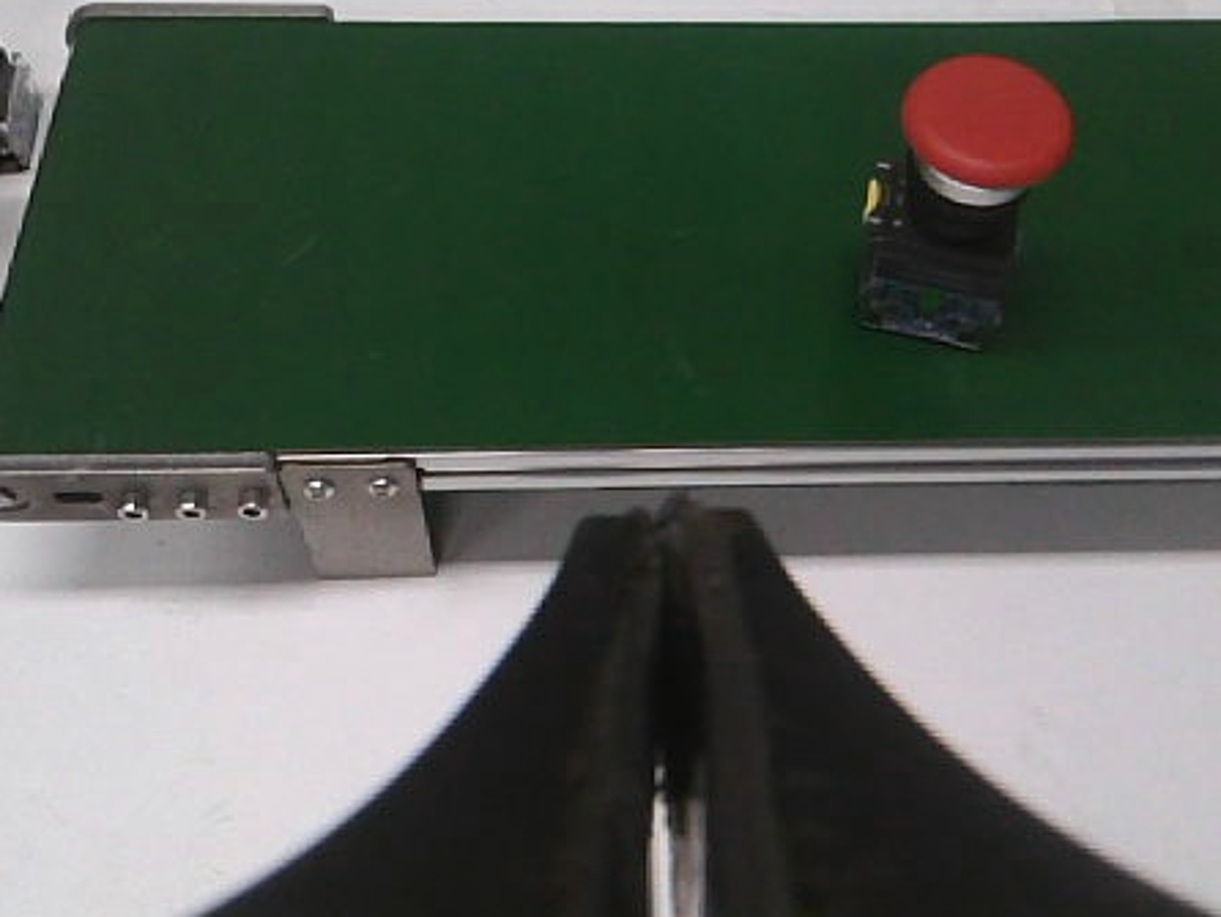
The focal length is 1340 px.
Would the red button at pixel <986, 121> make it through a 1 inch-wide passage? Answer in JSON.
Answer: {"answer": false}
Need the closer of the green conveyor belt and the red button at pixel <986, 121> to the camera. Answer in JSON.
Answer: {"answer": "red button"}
